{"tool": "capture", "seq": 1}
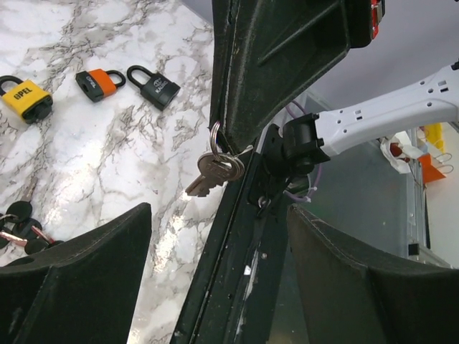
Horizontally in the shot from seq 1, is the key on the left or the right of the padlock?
Right.

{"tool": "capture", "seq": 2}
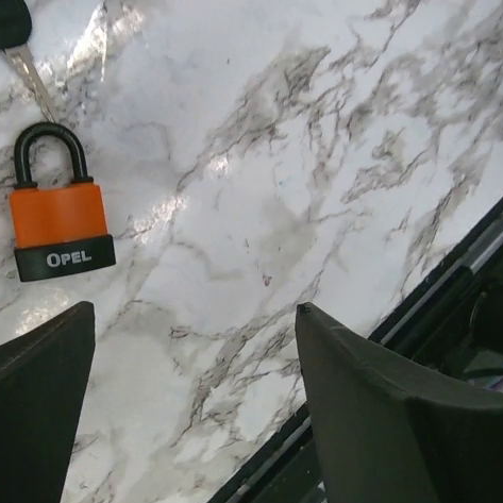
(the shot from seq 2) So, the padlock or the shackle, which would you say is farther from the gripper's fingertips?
The shackle.

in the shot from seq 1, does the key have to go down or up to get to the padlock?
Up.

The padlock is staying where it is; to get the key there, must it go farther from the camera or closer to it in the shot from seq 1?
Farther.

